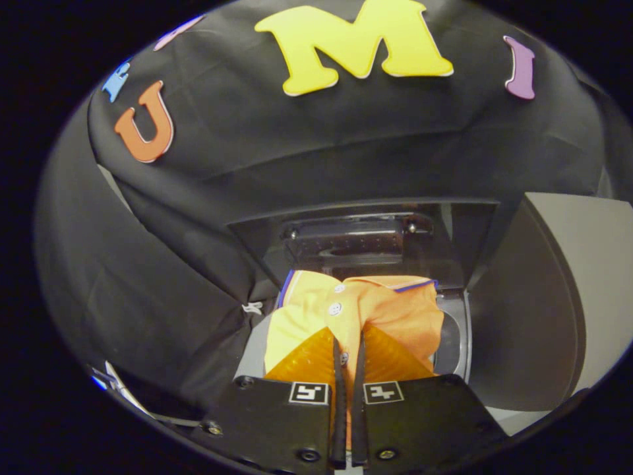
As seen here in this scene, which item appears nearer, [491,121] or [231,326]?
[491,121]

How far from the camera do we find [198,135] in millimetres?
455

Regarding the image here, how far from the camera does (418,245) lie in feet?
0.81

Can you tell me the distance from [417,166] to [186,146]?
2.182 ft

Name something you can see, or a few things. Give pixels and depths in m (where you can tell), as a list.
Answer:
- orange shirt (359, 310): 0.132 m
- washer (451, 330): 0.268 m
- lid (372, 234): 0.240 m
- big grey panel (583, 290)

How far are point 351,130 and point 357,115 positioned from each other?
4.5 centimetres

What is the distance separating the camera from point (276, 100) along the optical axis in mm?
378

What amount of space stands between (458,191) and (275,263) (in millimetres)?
566

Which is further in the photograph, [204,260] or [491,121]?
[204,260]

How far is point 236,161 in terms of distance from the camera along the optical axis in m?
0.53

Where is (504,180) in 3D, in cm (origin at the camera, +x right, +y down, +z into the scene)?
(57.4, -21.4, 44.1)

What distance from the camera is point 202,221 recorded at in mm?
761

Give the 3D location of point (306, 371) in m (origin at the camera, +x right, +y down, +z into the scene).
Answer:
(-0.009, 0.076, 0.087)

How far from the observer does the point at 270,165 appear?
1.775 ft

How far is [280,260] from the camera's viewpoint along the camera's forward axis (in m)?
0.33

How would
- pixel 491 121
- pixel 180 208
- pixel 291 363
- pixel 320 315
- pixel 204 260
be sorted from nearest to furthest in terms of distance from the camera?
pixel 291 363
pixel 320 315
pixel 491 121
pixel 180 208
pixel 204 260

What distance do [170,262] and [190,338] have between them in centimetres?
50.8

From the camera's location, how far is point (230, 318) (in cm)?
112.6
